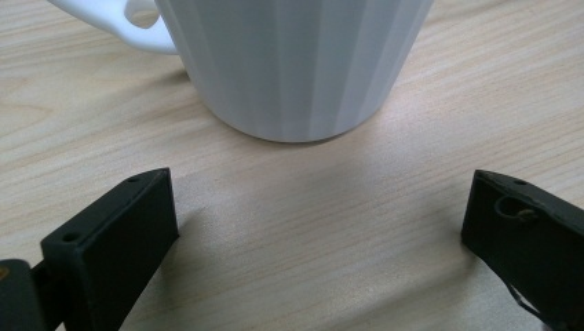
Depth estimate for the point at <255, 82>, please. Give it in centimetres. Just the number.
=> 8.1
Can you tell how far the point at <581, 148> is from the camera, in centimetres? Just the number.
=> 11.1
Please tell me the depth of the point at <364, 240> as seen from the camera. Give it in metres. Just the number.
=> 0.098
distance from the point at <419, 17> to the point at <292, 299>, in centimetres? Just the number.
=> 8.8
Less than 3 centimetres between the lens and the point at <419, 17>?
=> no
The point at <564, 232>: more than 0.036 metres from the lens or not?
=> yes
